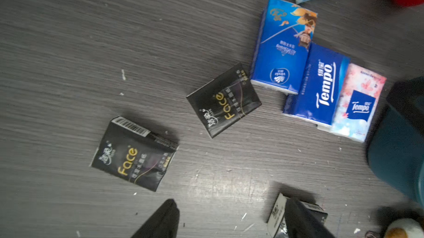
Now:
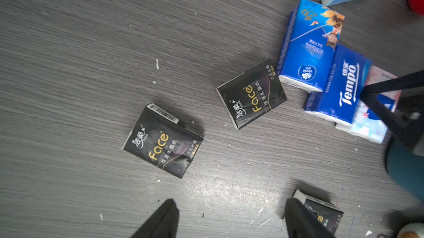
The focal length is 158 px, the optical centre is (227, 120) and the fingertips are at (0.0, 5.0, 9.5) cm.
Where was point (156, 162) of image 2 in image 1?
[127, 177]
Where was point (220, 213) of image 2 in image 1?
[202, 221]
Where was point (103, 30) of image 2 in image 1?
[62, 43]
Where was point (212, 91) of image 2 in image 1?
[184, 99]
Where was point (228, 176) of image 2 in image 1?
[207, 184]
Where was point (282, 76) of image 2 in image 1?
[254, 81]
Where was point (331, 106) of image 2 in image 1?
[308, 108]
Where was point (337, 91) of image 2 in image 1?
[313, 93]
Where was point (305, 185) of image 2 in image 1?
[288, 187]
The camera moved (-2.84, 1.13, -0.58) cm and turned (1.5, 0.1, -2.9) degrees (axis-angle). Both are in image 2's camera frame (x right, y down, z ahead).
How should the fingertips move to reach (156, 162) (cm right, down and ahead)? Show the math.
In image 1: (127, 177)
Lens distortion: small
With the camera's turn undone = (127, 177) rotated by (-1.5, -0.1, 2.9) degrees = (123, 177)
Disparity in x = 123 - 156 = -33 px
Pixels from centre = 123 - 227 = -104 px
Depth = (focal length * move right - pixels from centre * move ahead) / disparity = (158 * (-2.84) - (-104) * (-0.58)) / (-33) = (-448.72 - 60.32) / (-33) = -509.04 / (-33) = 15.4 cm
Right of the camera ~ -7.0 cm
Down from the camera ~ 3.8 cm
From the fingertips = (right, down, depth) - fingertips = (-7.0, 3.8, 15.4) - (0.0, 5.0, 9.5) = (-7.0, -1.2, 5.9) cm
Would closing now pinch that exact spot? no
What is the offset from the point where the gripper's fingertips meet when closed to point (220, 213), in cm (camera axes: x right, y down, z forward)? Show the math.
In image 1: (202, 221)
Lens distortion: small
With the camera's turn undone = (202, 221) rotated by (-1.5, -0.1, 2.9) degrees = (196, 226)
Disparity in x = 196 - 220 = -24 px
Pixels from centre = 196 - 227 = -31 px
Depth = (focal length * move right - pixels from centre * move ahead) / disparity = (158 * (-2.84) - (-31) * (-0.58)) / (-24) = (-448.72 - 17.98) / (-24) = -466.7 / (-24) = 19.4 cm
Right of the camera ~ -0.9 cm
Down from the camera ~ 10.7 cm
From the fingertips = (right, down, depth) - fingertips = (-0.9, 10.7, 19.4) - (0.0, 5.0, 9.5) = (-0.9, 5.7, 9.9) cm
Would closing now pinch that exact spot? no
